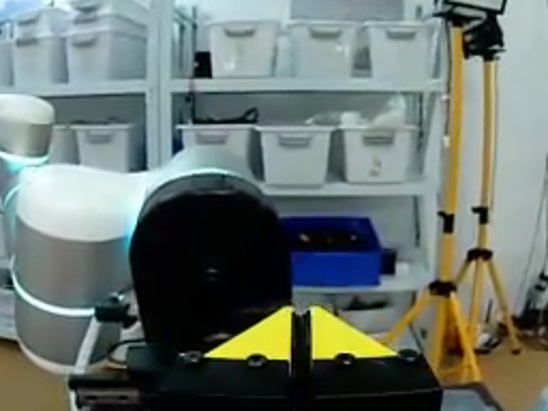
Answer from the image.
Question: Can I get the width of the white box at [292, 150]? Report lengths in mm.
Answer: The white box at [292, 150] has a width of 252 mm.

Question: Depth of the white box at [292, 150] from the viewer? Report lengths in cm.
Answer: The camera sees the white box at [292, 150] at a depth of 171.3 cm.

